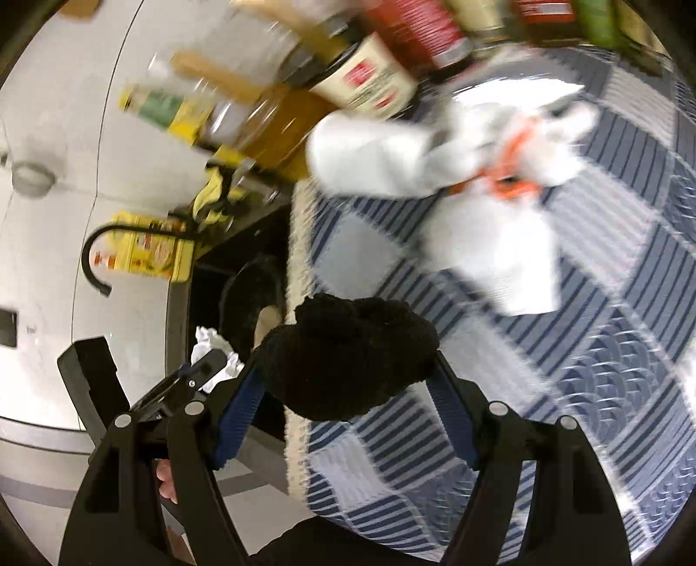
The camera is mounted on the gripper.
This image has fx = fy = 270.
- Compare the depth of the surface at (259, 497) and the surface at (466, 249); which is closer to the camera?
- the surface at (466, 249)
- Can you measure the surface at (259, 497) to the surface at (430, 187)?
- ~993 mm
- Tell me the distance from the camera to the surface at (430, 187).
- ~184 mm
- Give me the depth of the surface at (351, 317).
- ~94 mm
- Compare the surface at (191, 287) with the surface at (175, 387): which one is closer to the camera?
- the surface at (175, 387)
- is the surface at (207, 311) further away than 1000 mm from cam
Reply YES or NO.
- NO
